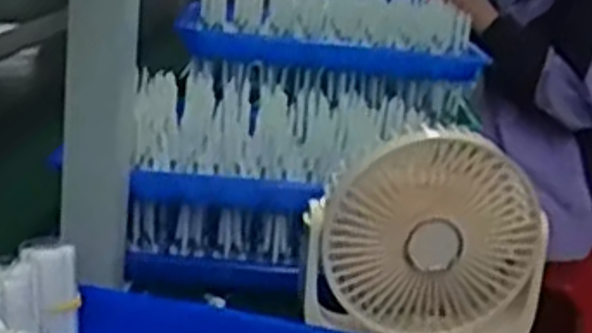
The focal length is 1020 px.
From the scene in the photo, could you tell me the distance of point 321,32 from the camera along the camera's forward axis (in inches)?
39.70

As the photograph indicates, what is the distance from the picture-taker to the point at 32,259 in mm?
597

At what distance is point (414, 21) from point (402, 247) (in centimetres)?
39.5

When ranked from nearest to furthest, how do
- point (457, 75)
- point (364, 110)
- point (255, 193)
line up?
point (255, 193) < point (364, 110) < point (457, 75)

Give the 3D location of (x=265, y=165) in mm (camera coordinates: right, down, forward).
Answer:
(-24, -1, 789)

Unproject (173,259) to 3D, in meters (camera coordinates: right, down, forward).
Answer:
(-0.095, 0.072, 0.789)

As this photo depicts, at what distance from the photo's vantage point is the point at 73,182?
68.4 cm

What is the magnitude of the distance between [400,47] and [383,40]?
1.8 cm

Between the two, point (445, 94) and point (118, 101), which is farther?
point (445, 94)

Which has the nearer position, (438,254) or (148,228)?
(438,254)

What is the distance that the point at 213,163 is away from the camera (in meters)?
0.792

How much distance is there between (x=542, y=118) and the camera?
1.593 metres

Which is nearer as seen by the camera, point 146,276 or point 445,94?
point 146,276

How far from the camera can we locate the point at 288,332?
2.203ft

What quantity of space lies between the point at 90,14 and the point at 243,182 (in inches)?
7.11

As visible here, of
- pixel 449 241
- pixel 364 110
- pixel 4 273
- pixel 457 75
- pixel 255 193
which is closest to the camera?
pixel 4 273

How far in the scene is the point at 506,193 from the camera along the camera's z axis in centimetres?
68.4

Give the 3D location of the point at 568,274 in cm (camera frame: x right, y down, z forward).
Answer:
(47.0, 18.7, 177.1)

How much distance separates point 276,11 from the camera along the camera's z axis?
1040 mm

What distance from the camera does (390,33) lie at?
990 mm

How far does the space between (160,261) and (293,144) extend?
13.9cm

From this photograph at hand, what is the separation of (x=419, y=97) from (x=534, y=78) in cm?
56.8

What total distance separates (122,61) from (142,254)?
17.7 cm
